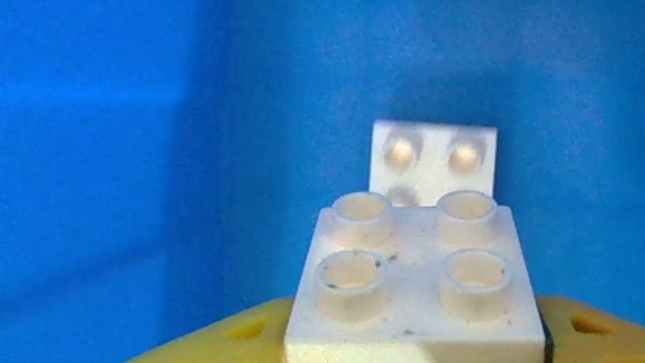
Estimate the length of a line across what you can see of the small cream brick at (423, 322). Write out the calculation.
Physical span ~ 2.9 cm
Edges: (289, 322), (539, 322)
Span in pixels = 539 - 289 = 250 px
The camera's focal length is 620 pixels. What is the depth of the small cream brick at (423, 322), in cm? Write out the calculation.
Distance from the camera = focal length * physical span / span in pixels = 620 * 2.9 / 250 = 7.2 cm
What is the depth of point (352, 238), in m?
0.088
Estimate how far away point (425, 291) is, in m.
0.078
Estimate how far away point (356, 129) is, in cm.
17.9
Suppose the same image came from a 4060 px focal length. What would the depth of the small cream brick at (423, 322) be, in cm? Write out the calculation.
Distance from the camera = focal length * physical span / span in pixels = 4060 * 2.9 / 250 = 47.1 cm
